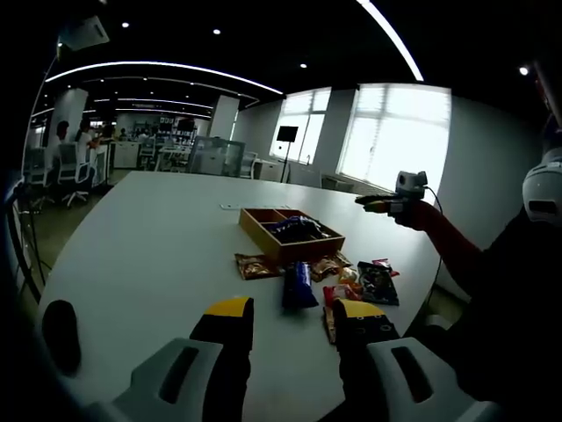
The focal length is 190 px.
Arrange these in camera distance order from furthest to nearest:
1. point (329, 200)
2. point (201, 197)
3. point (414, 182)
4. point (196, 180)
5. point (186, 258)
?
point (329, 200), point (196, 180), point (201, 197), point (414, 182), point (186, 258)

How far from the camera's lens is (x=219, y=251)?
13.35 inches

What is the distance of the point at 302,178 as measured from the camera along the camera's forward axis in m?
1.887

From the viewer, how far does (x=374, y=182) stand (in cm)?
256.7

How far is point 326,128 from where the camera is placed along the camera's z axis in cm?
321.4

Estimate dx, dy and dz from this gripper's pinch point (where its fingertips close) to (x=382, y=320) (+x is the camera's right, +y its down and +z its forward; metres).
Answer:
(0.049, 0.004, -0.050)

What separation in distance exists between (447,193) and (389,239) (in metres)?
1.834

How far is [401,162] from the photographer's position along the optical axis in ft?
7.235

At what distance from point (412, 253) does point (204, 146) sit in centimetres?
149.5

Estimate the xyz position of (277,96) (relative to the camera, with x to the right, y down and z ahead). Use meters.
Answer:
(-0.391, -3.208, 4.305)

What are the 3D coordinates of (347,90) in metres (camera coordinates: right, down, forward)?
(1.052, -2.321, 2.788)

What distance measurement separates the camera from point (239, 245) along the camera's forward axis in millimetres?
383

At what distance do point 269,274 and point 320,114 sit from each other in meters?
3.779

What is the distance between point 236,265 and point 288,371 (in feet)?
0.690

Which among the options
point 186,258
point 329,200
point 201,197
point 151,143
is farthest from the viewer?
point 151,143

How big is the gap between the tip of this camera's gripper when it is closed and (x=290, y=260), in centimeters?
24.2

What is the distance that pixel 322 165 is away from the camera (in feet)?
10.778

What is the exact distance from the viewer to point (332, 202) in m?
1.124

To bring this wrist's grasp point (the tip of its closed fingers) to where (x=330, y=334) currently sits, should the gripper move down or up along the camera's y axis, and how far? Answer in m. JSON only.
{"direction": "down", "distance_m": 0.110}

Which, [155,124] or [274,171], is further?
[155,124]

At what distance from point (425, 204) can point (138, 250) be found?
2.119ft

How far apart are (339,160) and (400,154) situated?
1089 millimetres

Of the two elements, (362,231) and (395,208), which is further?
(362,231)

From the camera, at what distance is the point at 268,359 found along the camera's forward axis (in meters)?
0.157

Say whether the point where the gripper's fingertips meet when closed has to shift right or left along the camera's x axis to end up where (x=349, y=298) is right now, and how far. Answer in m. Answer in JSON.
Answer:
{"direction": "right", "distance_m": 0.097}

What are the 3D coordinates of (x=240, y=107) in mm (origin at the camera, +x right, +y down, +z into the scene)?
(-1708, -3533, 5261)

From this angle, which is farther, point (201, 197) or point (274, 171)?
point (274, 171)
